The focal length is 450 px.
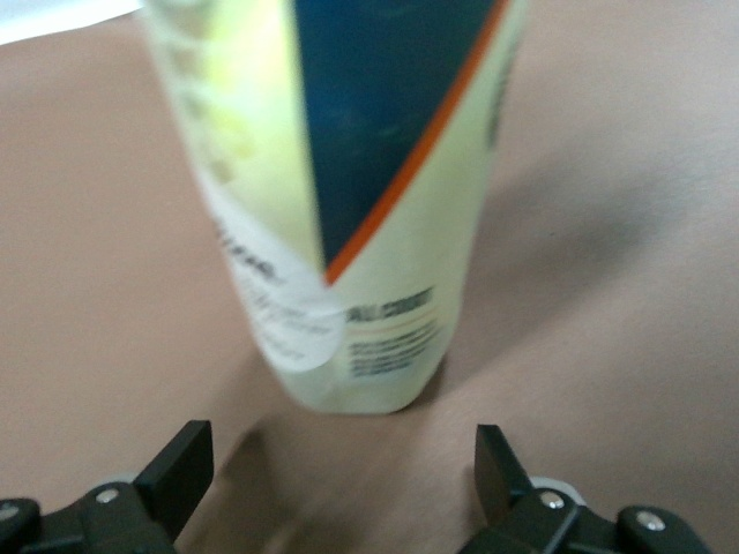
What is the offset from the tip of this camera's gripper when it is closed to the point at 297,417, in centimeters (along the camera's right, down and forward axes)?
(-1.8, -1.1, 0.4)

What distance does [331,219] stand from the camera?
0.093 meters

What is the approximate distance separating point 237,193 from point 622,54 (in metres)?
0.368

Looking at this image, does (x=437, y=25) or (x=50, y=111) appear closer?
(x=437, y=25)

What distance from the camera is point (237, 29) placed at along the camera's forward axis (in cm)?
6.8

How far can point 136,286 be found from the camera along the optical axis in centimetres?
20.8

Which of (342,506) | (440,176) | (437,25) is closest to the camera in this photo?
(437,25)

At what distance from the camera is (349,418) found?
0.550ft

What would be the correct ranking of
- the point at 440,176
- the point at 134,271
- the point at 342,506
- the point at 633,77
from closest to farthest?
the point at 440,176 → the point at 342,506 → the point at 134,271 → the point at 633,77

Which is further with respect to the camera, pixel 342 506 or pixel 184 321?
pixel 184 321

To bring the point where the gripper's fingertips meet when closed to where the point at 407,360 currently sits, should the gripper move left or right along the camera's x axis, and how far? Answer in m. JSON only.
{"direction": "right", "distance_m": 0.021}

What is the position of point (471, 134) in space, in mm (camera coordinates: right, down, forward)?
(20, -30, 90)

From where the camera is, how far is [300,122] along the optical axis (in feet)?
0.253

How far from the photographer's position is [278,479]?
15.3 cm

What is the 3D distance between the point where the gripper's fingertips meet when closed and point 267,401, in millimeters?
35

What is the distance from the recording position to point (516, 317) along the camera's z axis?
7.67 inches

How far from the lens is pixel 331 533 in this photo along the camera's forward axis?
14.3 cm

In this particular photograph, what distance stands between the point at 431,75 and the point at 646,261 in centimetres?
18.5

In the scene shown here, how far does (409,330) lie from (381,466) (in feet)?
0.189

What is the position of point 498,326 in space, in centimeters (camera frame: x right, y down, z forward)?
(5.4, 1.9, 19.3)

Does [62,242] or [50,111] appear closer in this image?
[62,242]

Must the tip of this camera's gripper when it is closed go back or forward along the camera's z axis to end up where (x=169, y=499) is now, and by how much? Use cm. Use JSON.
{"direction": "back", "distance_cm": 4.5}

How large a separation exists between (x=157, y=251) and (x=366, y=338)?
0.146 m

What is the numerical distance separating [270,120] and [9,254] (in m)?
0.221

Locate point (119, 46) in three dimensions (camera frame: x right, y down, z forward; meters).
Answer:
(-0.212, -0.197, 0.371)

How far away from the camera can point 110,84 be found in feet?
1.083

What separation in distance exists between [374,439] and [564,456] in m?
0.067
